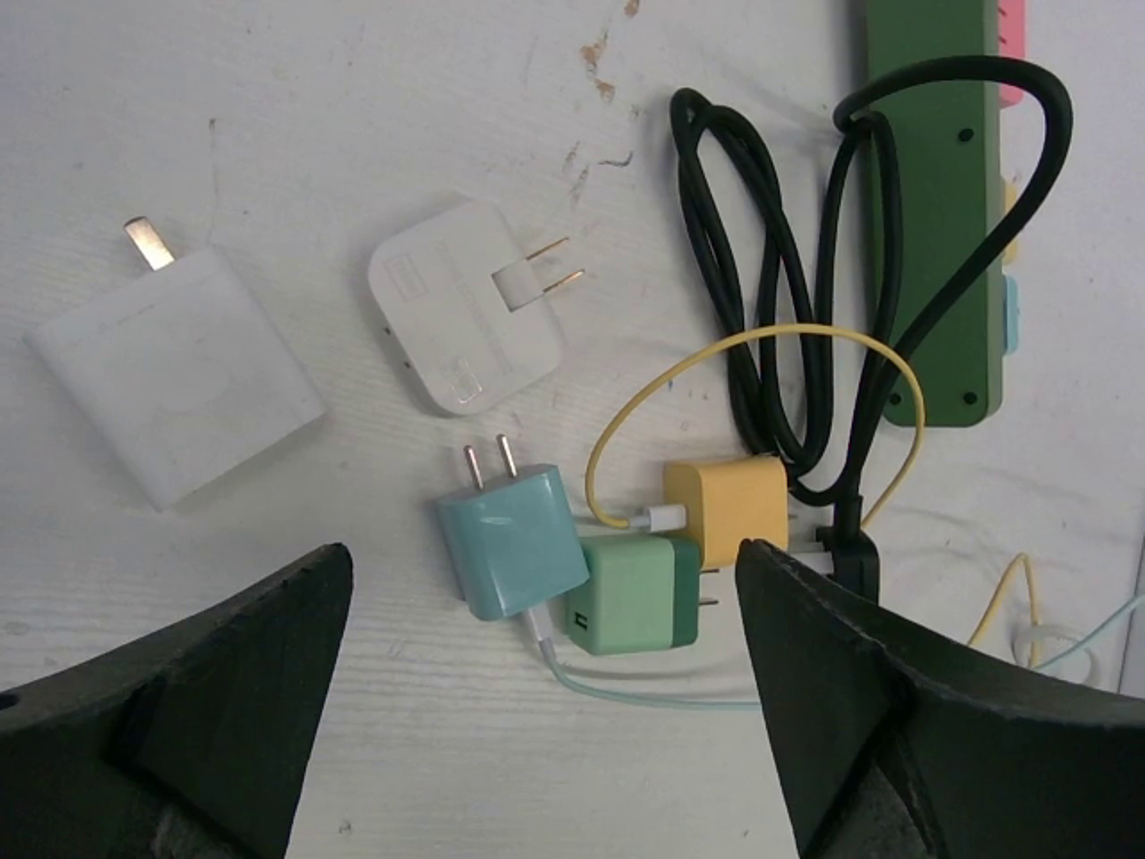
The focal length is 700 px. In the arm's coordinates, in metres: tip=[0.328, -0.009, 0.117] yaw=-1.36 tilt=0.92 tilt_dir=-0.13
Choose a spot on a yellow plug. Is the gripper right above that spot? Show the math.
Yellow plug: pixel (734, 500)
Spot straight below the gripper: (446, 511)
Offset right in the image ≈ 0.111 m
Offset up in the image ≈ 0.001 m
Image right, in the arm's axes = (cos(yaw), sin(yaw)) = (cos(-1.36), sin(-1.36)) = (0.209, -0.978)
Image up, in the arm's axes = (-sin(yaw), cos(yaw)) = (0.978, 0.209)
Move = offset right × image right + offset up × image up = 0.111 × (0.209, -0.978) + 0.001 × (0.978, 0.209) = (0.024, -0.108) m
New position = tip + move = (0.328, -0.009) + (0.024, -0.108) = (0.352, -0.117) m
Length of the move = √(0.024² + (-0.108)²) = 0.111 m
Lined up (within 0.02 m)? 0.111 ≥ 0.02, so no
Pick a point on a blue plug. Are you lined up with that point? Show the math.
Blue plug: pixel (510, 532)
Spot straight below the gripper: (446, 511)
Offset right in the image ≈ 0.020 m
Offset up in the image ≈ -0.006 m
Image right, in the arm's axes = (cos(yaw), sin(yaw)) = (cos(-1.36), sin(-1.36)) = (0.209, -0.978)
Image up, in the arm's axes = (-sin(yaw), cos(yaw)) = (0.978, 0.209)
Move = offset right × image right + offset up × image up = 0.020 × (0.209, -0.978) + (-0.006) × (0.978, 0.209) = (-0.002, -0.021) m
New position = tip + move = (0.328, -0.009) + (-0.002, -0.021) = (0.326, -0.030) m
Length of the move = √((-0.002)² + (-0.021)²) = 0.021 m
Lined up (within 0.02 m)? 0.021 ≥ 0.02, so no
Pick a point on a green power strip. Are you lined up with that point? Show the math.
Green power strip: pixel (943, 124)
Spot straight below the gripper: (446, 511)
Offset right in the image ≈ 0.206 m
Offset up in the image ≈ 0.159 m
Image right, in the arm's axes = (cos(yaw), sin(yaw)) = (cos(-1.36), sin(-1.36)) = (0.209, -0.978)
Image up, in the arm's axes = (-sin(yaw), cos(yaw)) = (0.978, 0.209)
Move = offset right × image right + offset up × image up = 0.206 × (0.209, -0.978) + 0.159 × (0.978, 0.209) = (0.199, -0.168) m
New position = tip + move = (0.328, -0.009) + (0.199, -0.168) = (0.527, -0.177) m
Length of the move = √(0.199² + (-0.168)²) = 0.260 m
Lined up (within 0.02 m)? 0.260 ≥ 0.02, so no
